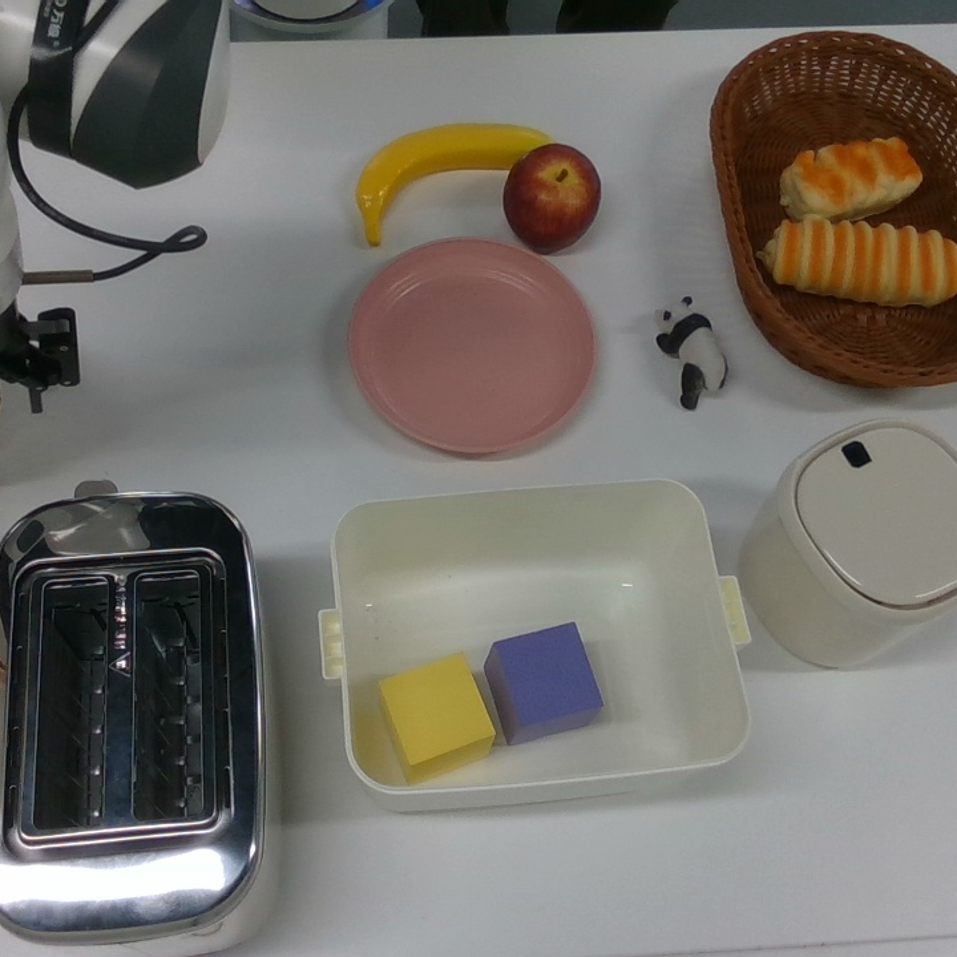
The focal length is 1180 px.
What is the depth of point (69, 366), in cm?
77.2
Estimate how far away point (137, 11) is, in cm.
58.1
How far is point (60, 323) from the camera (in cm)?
74.8
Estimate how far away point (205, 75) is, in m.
0.592
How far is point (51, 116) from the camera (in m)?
0.591
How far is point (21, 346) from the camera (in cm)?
74.1
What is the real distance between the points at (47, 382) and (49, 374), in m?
0.007
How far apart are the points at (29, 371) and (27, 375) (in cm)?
0.5
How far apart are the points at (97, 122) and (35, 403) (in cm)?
27.9
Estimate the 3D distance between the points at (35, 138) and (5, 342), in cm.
14.3
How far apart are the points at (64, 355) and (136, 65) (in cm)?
23.5
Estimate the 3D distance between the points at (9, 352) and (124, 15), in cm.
25.0
